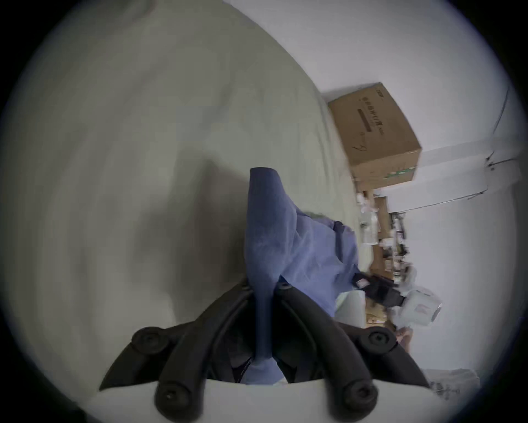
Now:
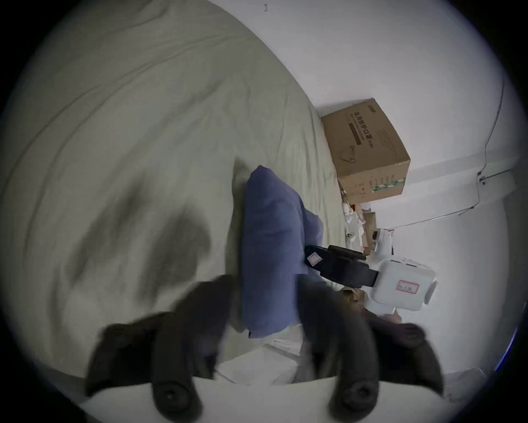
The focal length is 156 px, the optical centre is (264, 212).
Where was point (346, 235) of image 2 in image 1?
[361, 225]
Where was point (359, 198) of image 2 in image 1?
[370, 184]
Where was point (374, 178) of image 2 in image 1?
[386, 166]
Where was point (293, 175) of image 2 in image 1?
[312, 181]
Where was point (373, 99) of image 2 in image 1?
[380, 83]
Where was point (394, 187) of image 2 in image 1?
[405, 174]
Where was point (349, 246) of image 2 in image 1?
[363, 237]
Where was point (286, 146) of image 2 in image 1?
[303, 150]
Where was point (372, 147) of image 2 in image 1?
[383, 134]
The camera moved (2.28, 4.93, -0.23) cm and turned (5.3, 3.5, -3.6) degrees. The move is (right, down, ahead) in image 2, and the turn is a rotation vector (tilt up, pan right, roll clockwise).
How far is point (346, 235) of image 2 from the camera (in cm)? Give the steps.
Same point in image 1: (361, 225)
Lens distortion: too large to triangulate
Depth by eye ~ 77.3 cm
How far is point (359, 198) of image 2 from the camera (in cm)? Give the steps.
Same point in image 1: (370, 184)
Lens distortion: too large to triangulate
Depth by eye ~ 110.1 cm
